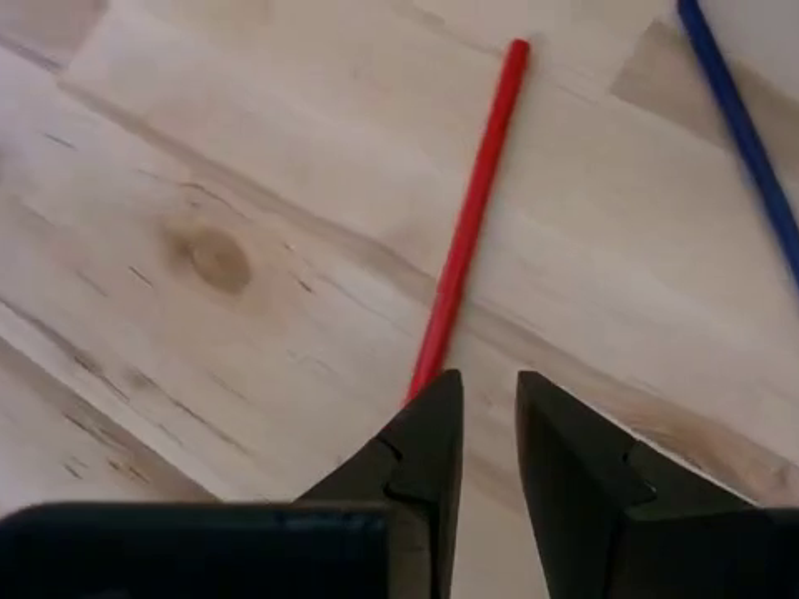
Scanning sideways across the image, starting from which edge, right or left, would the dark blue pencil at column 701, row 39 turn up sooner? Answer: right
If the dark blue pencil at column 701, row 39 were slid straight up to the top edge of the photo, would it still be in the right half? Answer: yes
